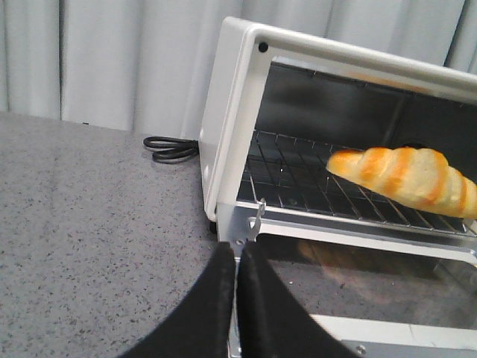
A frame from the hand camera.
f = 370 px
* **the bread at column 416, row 178 left or right of hand:** Right.
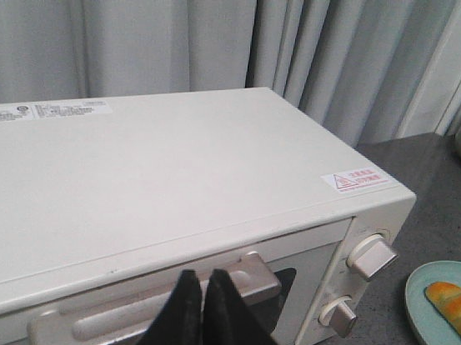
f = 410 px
* **the plate at column 443, row 343 left or right of hand:** Right.
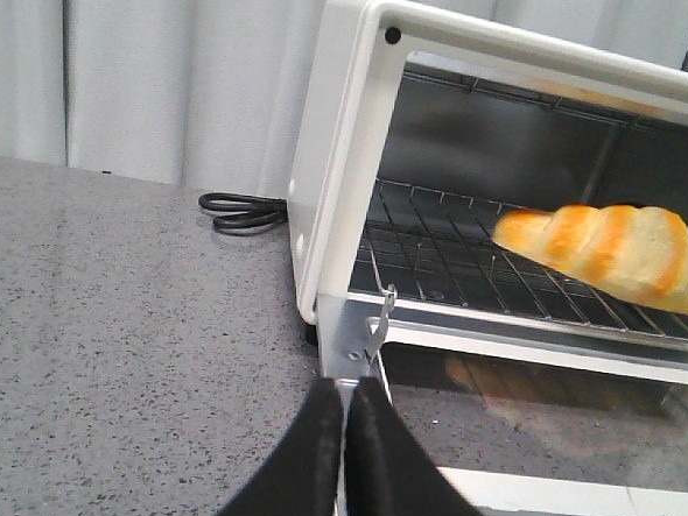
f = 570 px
* **the bread at column 639, row 255 left or right of hand:** Right.
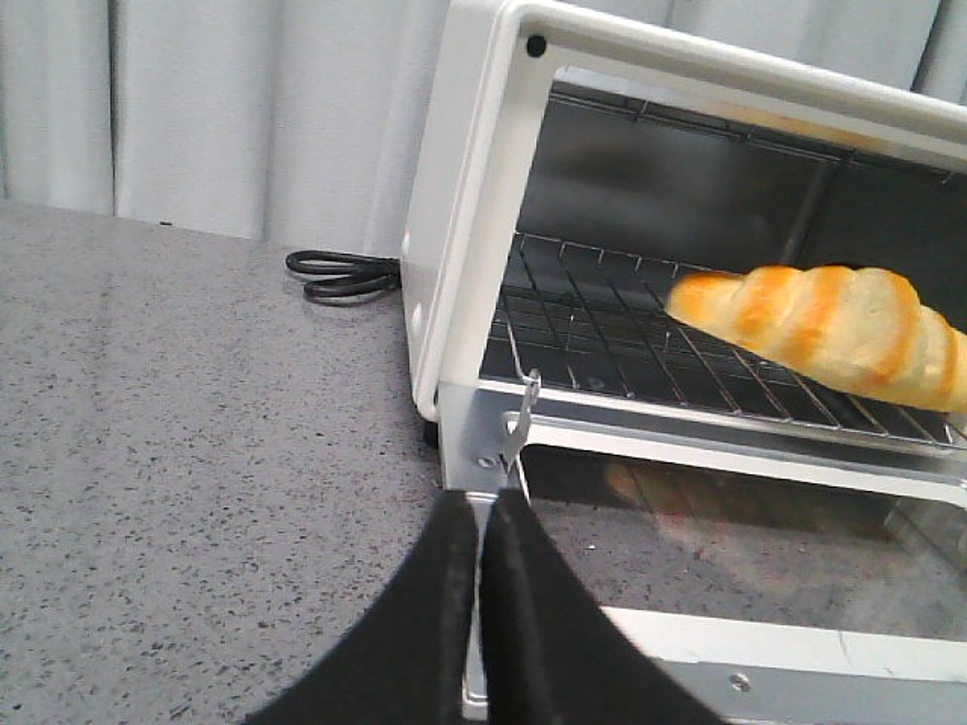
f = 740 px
* **the bread at column 854, row 331 left or right of hand:** Right.
